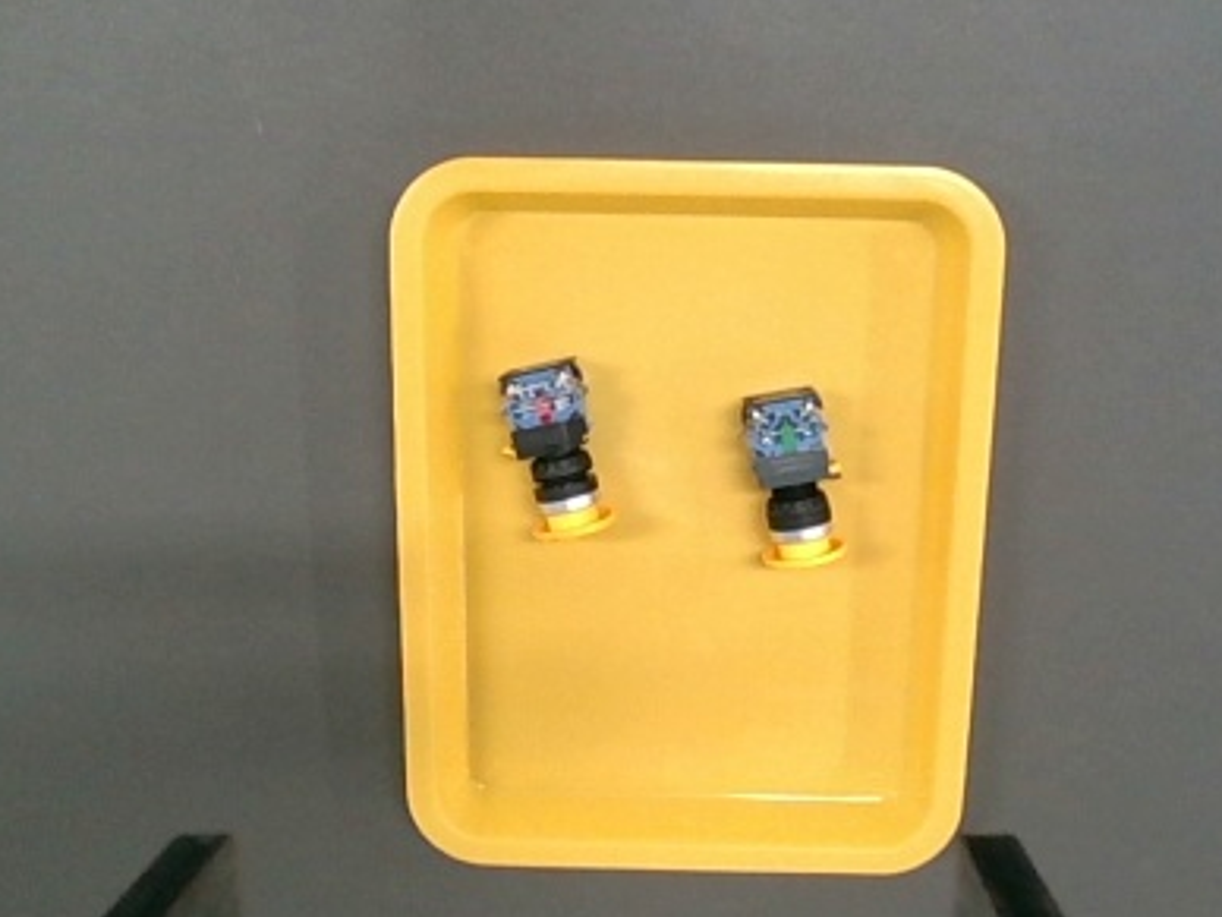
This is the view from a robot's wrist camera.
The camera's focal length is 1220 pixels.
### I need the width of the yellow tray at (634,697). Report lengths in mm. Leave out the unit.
264

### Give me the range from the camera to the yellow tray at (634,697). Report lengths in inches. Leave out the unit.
23.6

